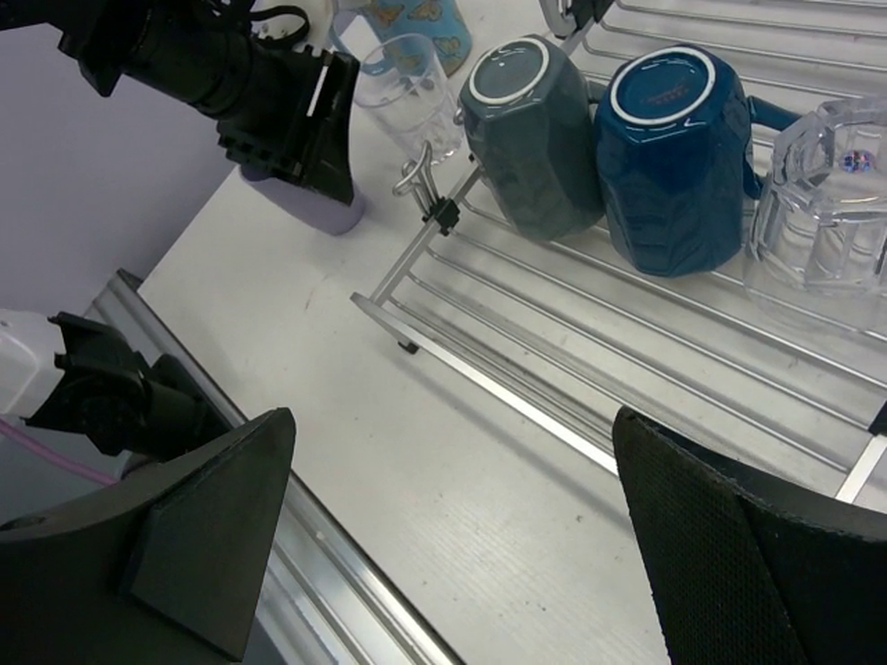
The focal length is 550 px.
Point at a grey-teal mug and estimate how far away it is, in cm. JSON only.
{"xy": [524, 93], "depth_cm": 28.8}
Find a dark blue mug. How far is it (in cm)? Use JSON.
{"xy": [675, 117], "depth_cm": 24.2}
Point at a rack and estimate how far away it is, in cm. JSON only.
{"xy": [564, 333], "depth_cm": 40.0}
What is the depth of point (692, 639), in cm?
9.9
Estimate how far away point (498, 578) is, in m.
0.351
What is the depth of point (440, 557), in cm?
37.3
